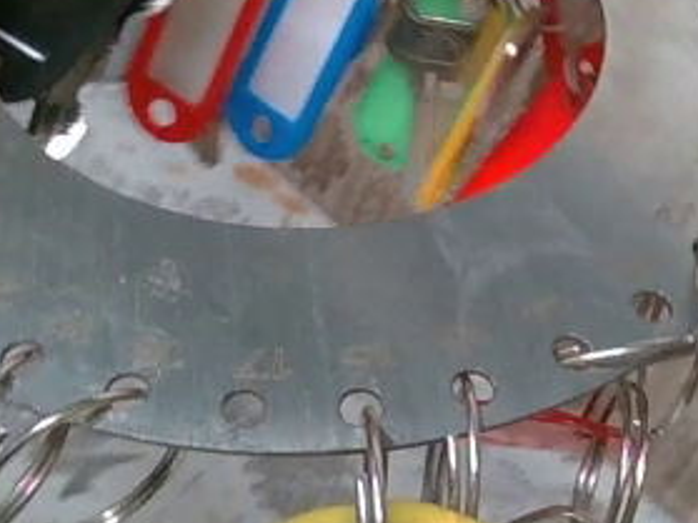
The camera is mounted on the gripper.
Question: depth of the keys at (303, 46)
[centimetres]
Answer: About 16.3 centimetres

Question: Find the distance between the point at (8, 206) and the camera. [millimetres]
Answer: About 106 millimetres

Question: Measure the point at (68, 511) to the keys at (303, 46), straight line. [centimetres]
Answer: About 31.9 centimetres

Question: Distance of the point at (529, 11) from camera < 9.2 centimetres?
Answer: No

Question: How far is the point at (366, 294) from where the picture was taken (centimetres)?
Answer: About 10.3 centimetres

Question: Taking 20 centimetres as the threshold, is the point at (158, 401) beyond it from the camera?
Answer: No

